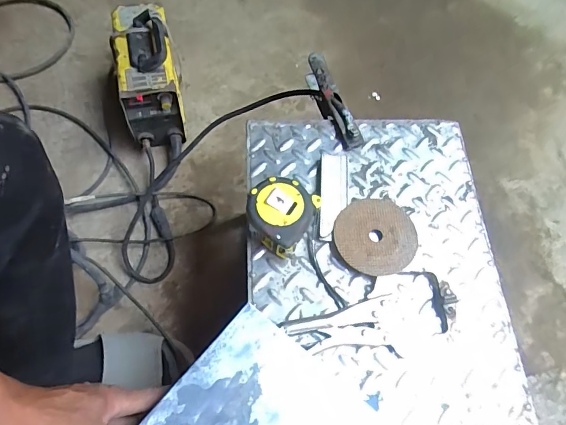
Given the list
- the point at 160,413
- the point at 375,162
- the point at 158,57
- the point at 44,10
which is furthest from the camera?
the point at 44,10

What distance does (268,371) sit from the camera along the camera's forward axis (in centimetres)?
40.2

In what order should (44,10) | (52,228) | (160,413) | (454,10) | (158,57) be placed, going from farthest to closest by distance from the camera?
(454,10)
(44,10)
(158,57)
(52,228)
(160,413)

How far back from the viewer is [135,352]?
0.708 metres

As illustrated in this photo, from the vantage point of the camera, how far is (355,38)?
1124 millimetres

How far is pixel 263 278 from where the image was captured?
0.509 m

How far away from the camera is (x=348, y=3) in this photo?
1.172m

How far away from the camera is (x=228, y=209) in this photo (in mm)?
862

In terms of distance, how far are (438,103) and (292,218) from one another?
2.226ft

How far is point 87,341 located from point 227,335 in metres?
0.433

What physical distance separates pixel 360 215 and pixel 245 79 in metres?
0.599

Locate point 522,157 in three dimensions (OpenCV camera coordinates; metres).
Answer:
(0.545, -0.124, 0.997)

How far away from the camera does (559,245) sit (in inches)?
34.91

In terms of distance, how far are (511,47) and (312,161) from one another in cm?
83.8

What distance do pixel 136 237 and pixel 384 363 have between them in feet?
1.791

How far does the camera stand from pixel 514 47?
1.113 meters

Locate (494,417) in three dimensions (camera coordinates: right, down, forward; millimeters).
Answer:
(220, 214, 456)

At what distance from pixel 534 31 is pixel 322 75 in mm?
857

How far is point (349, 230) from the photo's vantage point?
52.9 centimetres

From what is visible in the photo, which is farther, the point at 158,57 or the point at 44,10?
the point at 44,10

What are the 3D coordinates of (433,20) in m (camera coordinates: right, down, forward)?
(0.391, -0.500, 1.141)

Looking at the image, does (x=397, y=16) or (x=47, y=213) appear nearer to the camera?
(x=47, y=213)
